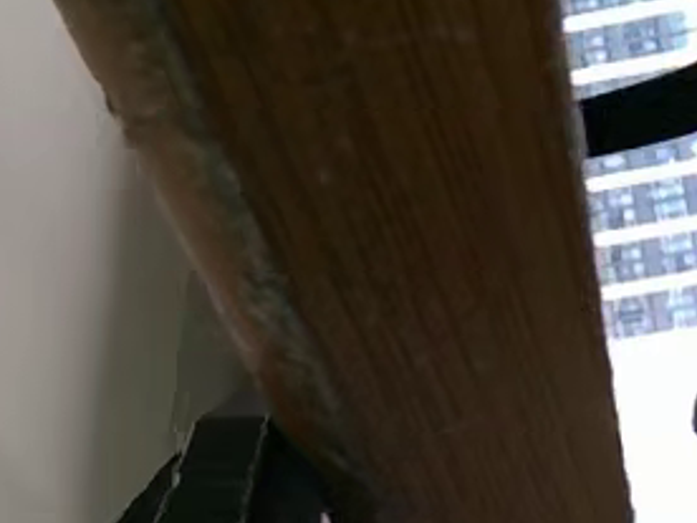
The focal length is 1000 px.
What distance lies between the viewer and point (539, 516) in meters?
0.089

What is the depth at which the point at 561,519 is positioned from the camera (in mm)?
89

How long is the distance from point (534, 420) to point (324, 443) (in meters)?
0.018

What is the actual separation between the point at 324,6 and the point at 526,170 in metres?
0.018

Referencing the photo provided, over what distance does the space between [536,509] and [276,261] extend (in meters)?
0.035

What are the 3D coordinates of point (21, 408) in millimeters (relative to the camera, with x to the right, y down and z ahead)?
(-98, 45, 309)

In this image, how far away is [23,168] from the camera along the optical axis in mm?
347

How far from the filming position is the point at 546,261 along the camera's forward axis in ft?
0.245

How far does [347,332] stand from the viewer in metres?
0.075

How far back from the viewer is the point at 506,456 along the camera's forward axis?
84mm

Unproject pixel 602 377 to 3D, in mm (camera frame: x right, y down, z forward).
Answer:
(21, 10, 82)

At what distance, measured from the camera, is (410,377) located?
7.8 centimetres

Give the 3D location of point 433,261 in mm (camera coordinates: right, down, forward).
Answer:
(6, 0, 72)

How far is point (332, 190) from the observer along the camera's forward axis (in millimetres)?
71

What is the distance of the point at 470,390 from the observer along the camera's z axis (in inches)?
3.13

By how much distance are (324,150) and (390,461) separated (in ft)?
0.091

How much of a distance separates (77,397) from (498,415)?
28.5cm
